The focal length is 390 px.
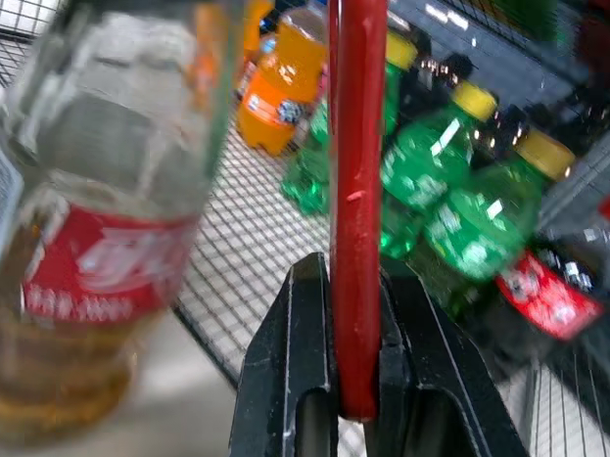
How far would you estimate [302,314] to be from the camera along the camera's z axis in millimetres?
70

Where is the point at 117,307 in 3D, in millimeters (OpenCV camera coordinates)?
(-48, 20, 97)

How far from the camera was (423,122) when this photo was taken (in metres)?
0.281

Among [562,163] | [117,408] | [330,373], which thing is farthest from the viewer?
[562,163]

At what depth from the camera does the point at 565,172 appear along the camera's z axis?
231 mm

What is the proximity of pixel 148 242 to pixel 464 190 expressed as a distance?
0.225m

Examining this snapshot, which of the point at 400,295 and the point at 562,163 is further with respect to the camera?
the point at 562,163

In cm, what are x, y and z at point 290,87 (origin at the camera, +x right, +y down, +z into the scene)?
(-1.3, -12.8, 34.7)

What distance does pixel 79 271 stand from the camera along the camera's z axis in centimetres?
8.8

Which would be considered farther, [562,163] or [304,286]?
[562,163]

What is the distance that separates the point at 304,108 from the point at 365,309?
32.3cm

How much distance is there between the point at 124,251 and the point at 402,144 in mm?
233

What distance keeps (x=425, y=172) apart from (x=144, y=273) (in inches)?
8.71

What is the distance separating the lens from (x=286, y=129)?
0.367 meters

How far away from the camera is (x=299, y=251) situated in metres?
0.298

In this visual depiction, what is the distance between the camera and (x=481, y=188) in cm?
25.2

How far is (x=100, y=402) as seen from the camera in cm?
13.9

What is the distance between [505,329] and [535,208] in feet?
0.275

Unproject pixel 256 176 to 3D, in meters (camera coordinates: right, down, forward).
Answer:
(-0.045, -0.048, 0.353)

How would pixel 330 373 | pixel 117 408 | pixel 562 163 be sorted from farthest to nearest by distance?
1. pixel 562 163
2. pixel 117 408
3. pixel 330 373

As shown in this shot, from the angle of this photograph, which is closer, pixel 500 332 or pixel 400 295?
pixel 400 295

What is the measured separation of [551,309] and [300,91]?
0.854ft

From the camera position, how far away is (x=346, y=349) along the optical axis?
2.44 inches
